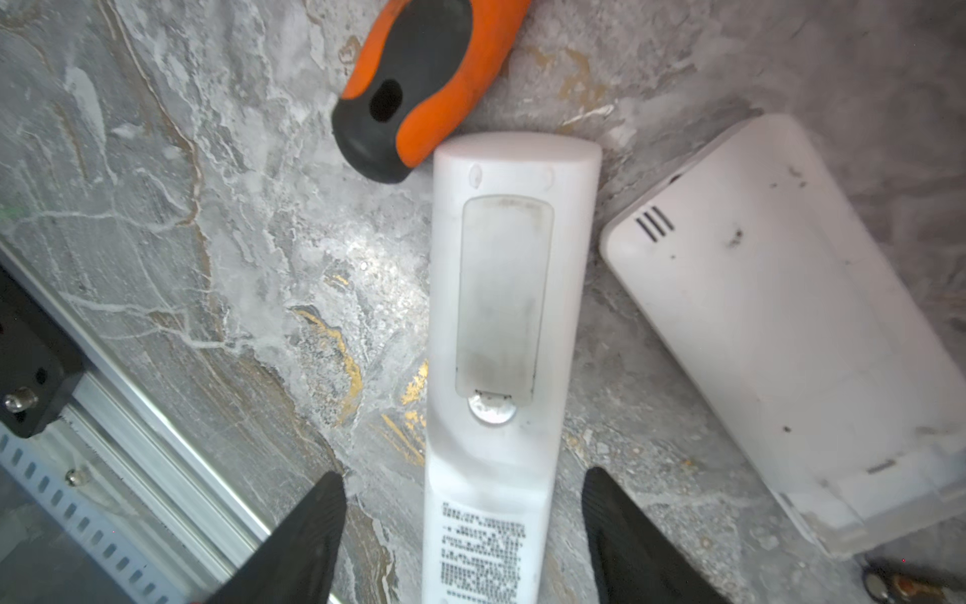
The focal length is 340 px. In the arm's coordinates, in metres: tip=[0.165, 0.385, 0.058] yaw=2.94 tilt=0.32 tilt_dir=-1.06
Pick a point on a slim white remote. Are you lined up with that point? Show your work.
Slim white remote: pixel (502, 340)
Going straight down, the gripper lands at: (471, 436)
Gap right in the picture: about 0.010 m
Gap up in the picture: about 0.034 m
Picture right, in the arm's axes = (cos(yaw), sin(yaw)) = (cos(2.94), sin(2.94)) = (-0.980, 0.200)
Picture up, in the arm's axes = (-sin(yaw), cos(yaw)) = (-0.200, -0.980)
Move = gap right * picture right + gap up * picture up = 0.010 * (-0.980, 0.200) + 0.034 * (-0.200, -0.980) = (-0.017, -0.031) m
Target = tip + move = (0.165, 0.385) + (-0.017, -0.031) = (0.148, 0.354) m
Distance to move = sqrt((-0.017)^2 + (-0.031)^2) = 0.035 m
Lined up (within 0.02 m)? 0.035 >= 0.02, so no
